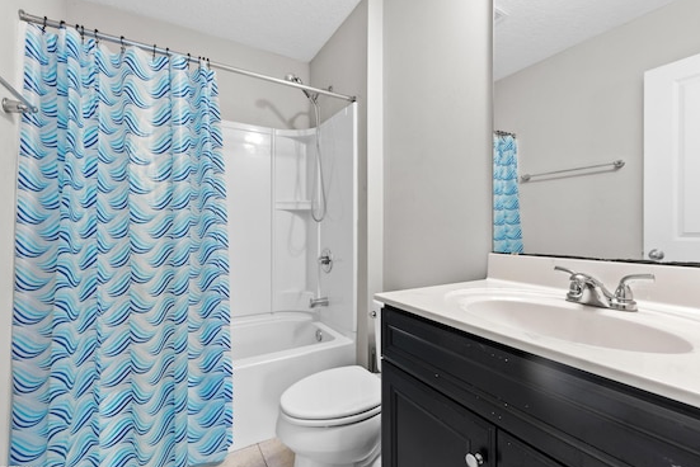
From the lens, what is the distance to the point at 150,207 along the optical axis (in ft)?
4.48

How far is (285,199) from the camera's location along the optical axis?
2400 mm

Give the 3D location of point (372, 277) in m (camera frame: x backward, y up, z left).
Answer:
(-1.76, -0.24, -0.12)

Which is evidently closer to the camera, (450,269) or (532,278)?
(532,278)

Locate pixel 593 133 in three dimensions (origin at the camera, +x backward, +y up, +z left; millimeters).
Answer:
(-957, 298, -724)

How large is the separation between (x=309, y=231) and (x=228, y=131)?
36.3 inches

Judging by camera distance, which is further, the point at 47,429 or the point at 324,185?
the point at 324,185

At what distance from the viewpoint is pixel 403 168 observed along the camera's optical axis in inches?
63.7

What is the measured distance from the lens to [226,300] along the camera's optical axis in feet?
4.85

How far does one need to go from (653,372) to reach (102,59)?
196 centimetres

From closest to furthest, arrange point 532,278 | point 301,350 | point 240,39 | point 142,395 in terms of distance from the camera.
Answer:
point 532,278
point 142,395
point 301,350
point 240,39

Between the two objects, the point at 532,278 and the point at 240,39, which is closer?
the point at 532,278

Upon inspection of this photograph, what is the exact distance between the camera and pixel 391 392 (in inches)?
36.3

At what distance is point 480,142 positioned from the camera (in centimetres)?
127

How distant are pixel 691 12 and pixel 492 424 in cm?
108

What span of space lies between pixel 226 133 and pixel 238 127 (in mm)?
91

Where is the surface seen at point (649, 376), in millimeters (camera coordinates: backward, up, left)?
(-446, -193, -405)

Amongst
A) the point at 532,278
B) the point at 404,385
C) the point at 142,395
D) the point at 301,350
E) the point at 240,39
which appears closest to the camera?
the point at 404,385

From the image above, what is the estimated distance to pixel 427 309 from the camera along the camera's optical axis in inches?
31.4

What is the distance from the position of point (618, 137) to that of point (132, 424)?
6.66 ft

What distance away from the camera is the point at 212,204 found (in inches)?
57.0

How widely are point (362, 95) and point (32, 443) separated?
206 centimetres

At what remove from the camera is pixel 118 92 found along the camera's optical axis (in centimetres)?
135
